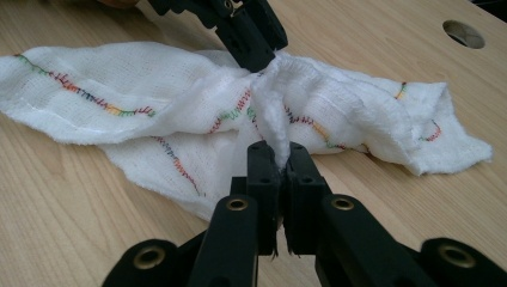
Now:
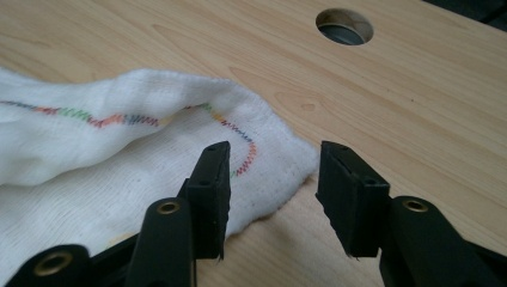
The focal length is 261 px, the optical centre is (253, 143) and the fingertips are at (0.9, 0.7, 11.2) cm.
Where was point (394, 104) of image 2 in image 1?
[499, 91]
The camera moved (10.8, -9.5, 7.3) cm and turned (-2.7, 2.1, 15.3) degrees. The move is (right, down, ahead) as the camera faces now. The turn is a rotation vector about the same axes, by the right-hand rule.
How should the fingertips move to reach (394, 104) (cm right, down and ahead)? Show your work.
Same point in image 1: (499, 91)
Lens distortion: small
Without the rotation = (499, 91) rotated by (2.7, -2.1, -15.3) degrees = (462, 19)
Disparity in y = 19 − 104 = -85 px
Pixels from centre = 19 − 143 = -124 px
Depth = (focal length × move down − pixels from centre × move ahead) / disparity = (261 × (-9.5) − (-124) × 7.3) / (-85) = (-2479.5 − (-905.2)) / (-85) = -1574.3 / (-85) = 18.5 cm
Right of the camera = (x − centre x) × depth / focal length = (394 − 253) × 18.5 / 261 = 10.0 cm
Down from the camera = (y − centre y) × depth / focal length = (104 − 143) × 18.5 / 261 = -2.8 cm
Offset = (right, down, depth) − fingertips = (10.0, -2.8, 18.5) − (0.9, 0.7, 11.2) = (9.1, -3.5, 7.3) cm
Between the fingers? no
